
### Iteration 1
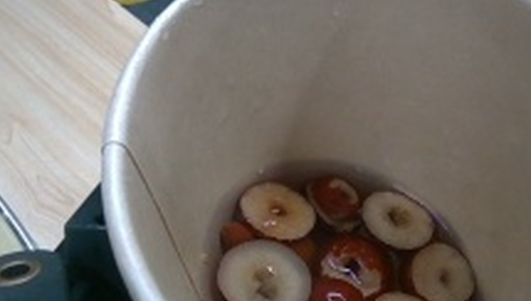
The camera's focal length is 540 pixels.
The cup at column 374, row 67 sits 116 millimetres from the camera.

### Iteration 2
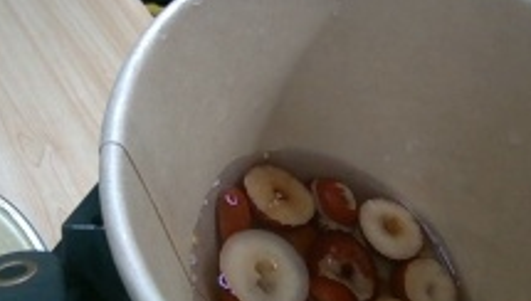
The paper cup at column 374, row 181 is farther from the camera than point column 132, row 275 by 75 millimetres.
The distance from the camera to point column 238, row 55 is 100 millimetres.

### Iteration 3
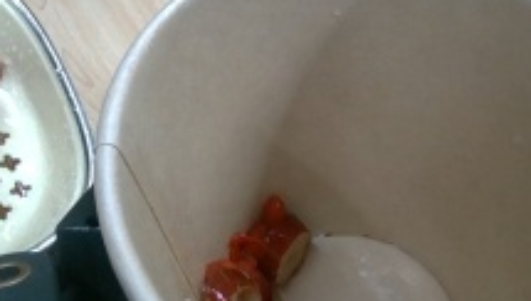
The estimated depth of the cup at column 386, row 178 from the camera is 136 millimetres.
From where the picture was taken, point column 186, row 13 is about 85 millimetres away.
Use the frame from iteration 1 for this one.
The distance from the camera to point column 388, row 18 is 104 millimetres.
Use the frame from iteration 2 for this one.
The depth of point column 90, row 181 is 405 millimetres.
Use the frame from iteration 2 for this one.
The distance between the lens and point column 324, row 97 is 124 millimetres.
